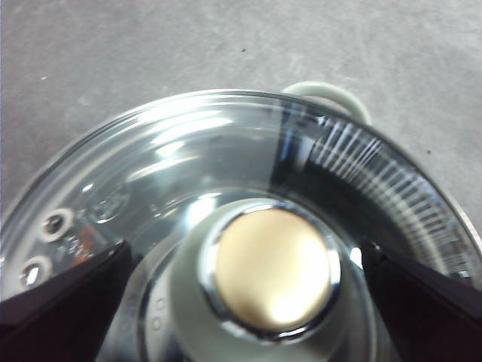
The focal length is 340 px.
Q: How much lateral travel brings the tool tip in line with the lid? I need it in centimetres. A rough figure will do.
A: Left 6cm
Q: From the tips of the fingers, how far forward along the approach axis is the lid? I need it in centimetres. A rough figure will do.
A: 8cm
